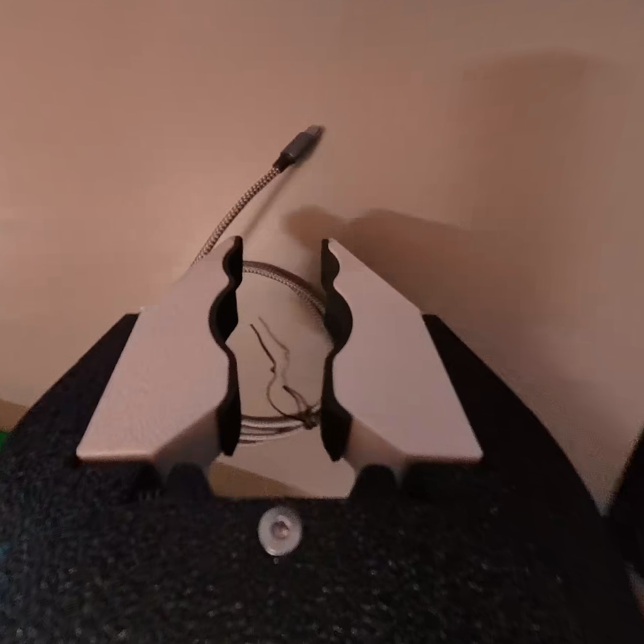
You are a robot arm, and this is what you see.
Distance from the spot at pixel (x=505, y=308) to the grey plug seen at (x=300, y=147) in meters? 0.129 meters
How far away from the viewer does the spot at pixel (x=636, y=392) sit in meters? 0.204 meters
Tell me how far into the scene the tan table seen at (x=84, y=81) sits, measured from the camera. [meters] 0.164 meters
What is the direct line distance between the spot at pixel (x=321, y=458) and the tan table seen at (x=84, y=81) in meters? 0.250 meters
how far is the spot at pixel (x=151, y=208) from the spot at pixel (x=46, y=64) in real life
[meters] 0.091 meters
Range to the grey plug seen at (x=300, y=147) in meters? 0.165 meters
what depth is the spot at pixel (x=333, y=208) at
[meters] 0.181 meters
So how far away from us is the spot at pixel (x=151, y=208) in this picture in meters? 0.186 meters
